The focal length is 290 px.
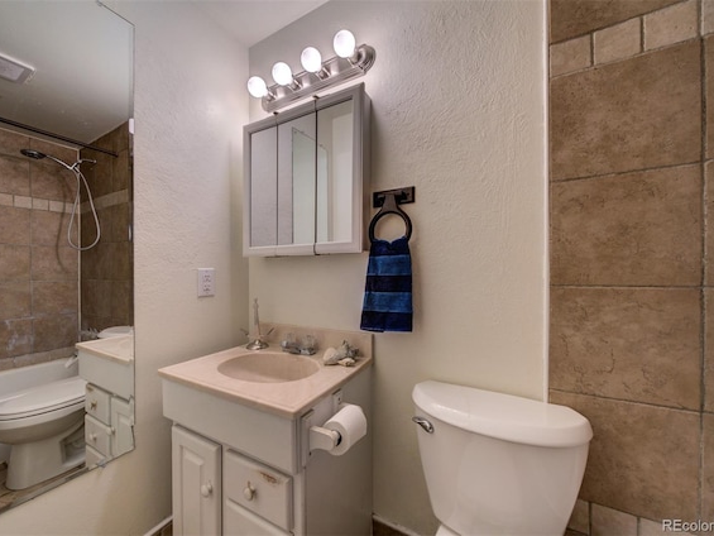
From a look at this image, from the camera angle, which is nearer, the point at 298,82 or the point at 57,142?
the point at 57,142

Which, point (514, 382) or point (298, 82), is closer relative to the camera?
point (514, 382)

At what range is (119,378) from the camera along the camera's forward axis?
1.00 metres

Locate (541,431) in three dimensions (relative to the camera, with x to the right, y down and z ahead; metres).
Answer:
(0.45, 0.40, 0.74)

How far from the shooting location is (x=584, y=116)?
87 centimetres

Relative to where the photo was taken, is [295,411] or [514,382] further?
[514,382]

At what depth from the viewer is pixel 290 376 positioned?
120cm

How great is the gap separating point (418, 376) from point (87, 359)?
3.85ft

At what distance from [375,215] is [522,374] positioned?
2.43 feet

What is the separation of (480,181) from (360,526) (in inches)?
53.2

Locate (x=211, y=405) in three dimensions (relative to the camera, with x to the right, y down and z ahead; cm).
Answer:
(-48, 44, 91)

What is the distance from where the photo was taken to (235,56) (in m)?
1.44

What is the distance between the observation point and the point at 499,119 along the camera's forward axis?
988mm

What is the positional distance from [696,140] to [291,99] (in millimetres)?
1359

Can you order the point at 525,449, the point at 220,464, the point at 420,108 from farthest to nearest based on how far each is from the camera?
1. the point at 420,108
2. the point at 220,464
3. the point at 525,449

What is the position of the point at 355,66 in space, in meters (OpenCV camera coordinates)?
(-0.01, -0.82, 1.18)

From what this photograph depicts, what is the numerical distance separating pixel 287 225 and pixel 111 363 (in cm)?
84

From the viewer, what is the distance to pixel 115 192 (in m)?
0.99

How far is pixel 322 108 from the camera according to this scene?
3.98 feet

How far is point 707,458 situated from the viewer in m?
0.77

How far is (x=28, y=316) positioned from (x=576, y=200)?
5.49 ft

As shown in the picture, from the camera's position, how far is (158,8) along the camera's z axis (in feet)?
3.65

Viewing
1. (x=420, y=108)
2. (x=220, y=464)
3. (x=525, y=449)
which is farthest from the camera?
(x=420, y=108)
